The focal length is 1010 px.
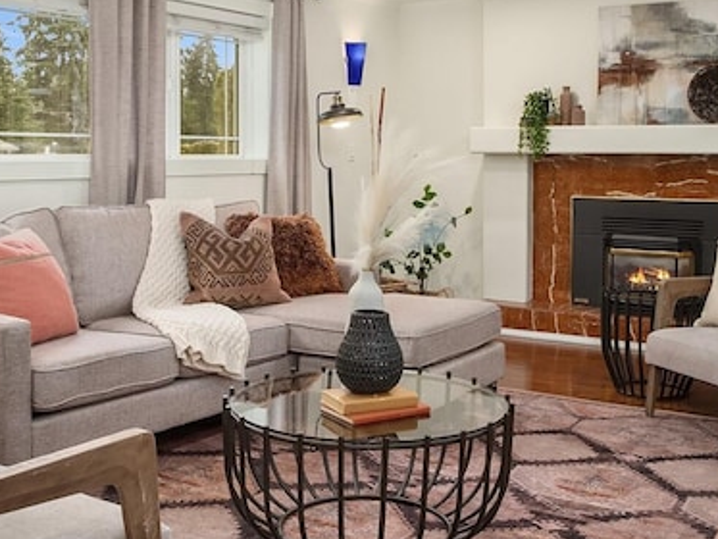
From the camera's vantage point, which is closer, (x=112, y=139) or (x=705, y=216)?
(x=112, y=139)

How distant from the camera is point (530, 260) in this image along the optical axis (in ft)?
21.8

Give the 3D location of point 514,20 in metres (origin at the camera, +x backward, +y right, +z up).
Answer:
(-6.51, 1.01, 1.62)

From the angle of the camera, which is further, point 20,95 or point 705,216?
point 705,216

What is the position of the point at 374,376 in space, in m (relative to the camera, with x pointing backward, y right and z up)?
(-2.80, 0.04, -0.30)

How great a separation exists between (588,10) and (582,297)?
1801 millimetres

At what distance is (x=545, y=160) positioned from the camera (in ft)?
21.4

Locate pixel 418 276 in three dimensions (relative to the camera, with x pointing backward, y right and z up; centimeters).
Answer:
(-667, 39, -4)

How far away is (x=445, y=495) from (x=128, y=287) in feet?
5.76

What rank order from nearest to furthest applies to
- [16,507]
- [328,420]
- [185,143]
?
[16,507] < [328,420] < [185,143]

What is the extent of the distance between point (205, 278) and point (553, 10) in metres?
3.23

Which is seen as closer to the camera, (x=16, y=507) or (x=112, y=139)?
(x=16, y=507)

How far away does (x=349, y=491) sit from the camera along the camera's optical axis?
11.0 ft

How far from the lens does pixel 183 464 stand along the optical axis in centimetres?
369

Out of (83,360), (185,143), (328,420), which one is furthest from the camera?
(185,143)

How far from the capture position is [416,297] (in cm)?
486

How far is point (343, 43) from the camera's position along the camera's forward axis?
253 inches

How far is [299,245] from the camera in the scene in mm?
4767

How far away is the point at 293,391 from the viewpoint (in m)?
3.10

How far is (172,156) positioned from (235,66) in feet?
2.83

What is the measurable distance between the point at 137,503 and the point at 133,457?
91mm

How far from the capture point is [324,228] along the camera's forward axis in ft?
21.2

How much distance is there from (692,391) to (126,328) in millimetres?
2716
